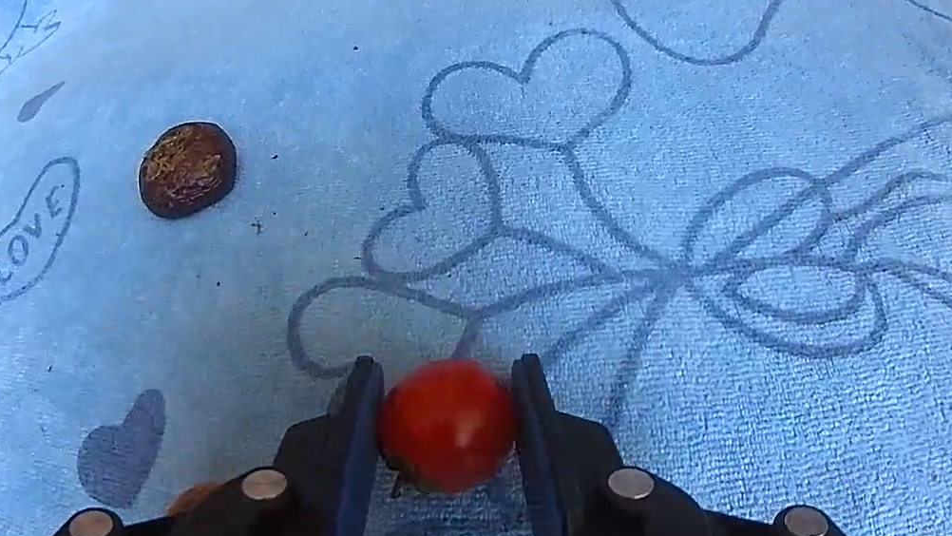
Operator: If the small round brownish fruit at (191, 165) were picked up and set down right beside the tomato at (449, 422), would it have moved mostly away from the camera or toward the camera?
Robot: Toward the camera.
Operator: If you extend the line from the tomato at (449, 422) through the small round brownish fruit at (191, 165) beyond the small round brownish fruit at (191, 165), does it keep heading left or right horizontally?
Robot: Left.
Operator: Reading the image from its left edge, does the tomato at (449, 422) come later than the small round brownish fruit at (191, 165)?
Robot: Yes.
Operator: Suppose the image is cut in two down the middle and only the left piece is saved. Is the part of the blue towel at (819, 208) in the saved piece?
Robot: No.
